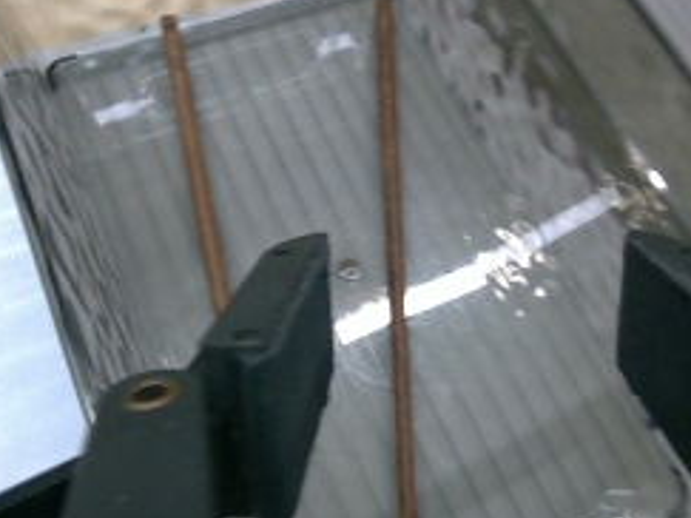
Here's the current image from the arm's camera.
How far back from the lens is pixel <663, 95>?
approximately 188 mm
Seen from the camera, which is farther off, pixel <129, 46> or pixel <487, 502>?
pixel <129, 46>
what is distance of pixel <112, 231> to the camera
approximately 234 mm
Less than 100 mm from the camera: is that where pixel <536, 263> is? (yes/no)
no
